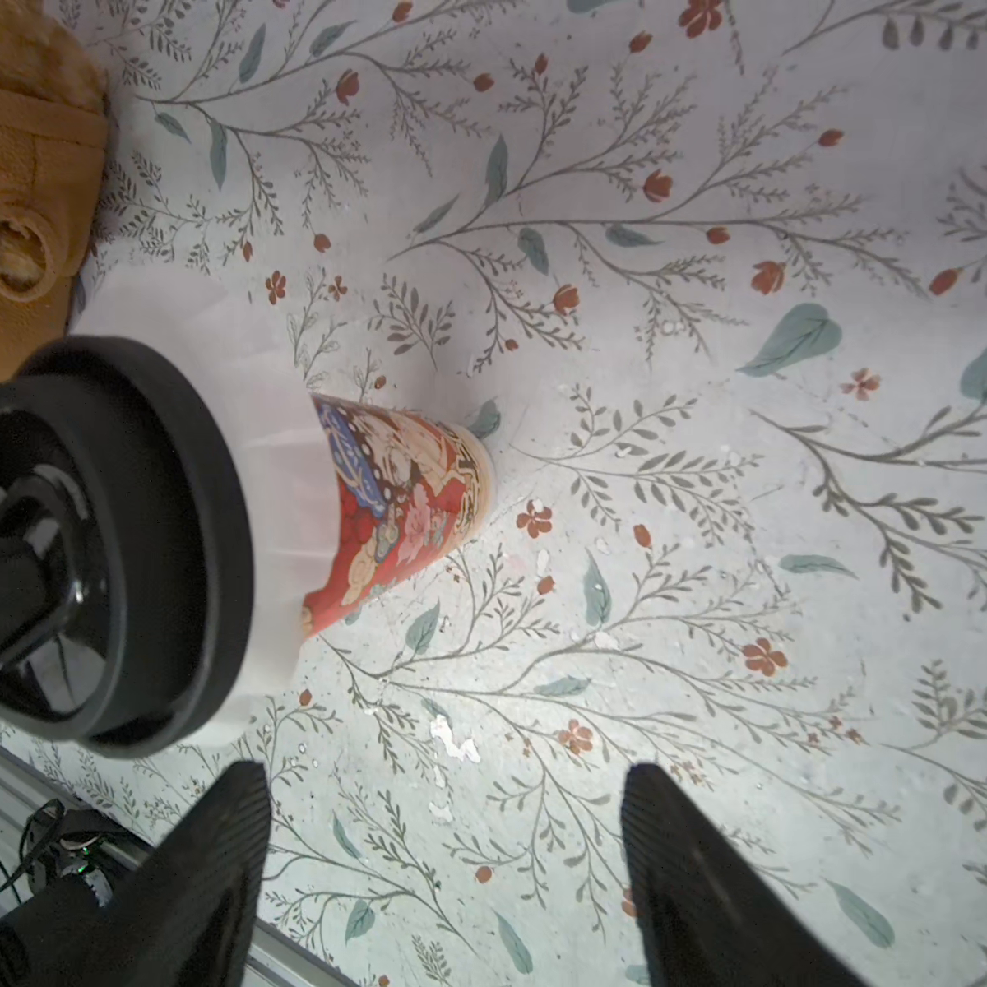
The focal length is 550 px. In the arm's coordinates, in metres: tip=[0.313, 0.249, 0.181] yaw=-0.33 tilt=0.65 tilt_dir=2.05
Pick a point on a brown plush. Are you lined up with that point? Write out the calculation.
Brown plush: at (3, 87)
Going straight down, the gripper lands at: (632, 596)
Offset right in the picture ≈ -0.341 m
Offset up in the picture ≈ 0.258 m
Picture right, in the arm's axes = (cos(yaw), sin(yaw)) = (cos(-0.33), sin(-0.33)) = (0.946, -0.324)
Picture up, in the arm's axes = (-sin(yaw), cos(yaw)) = (0.324, 0.946)
Move = offset right × picture right + offset up × picture up = -0.341 × (0.946, -0.324) + 0.258 × (0.324, 0.946) = (-0.239, 0.355) m
Target = tip + move = (0.313, 0.249) + (-0.239, 0.355) = (0.074, 0.604) m
Distance to move = √((-0.239)² + 0.355²) = 0.428 m
Lined up (within 0.02 m)? 0.428 ≥ 0.02, so no
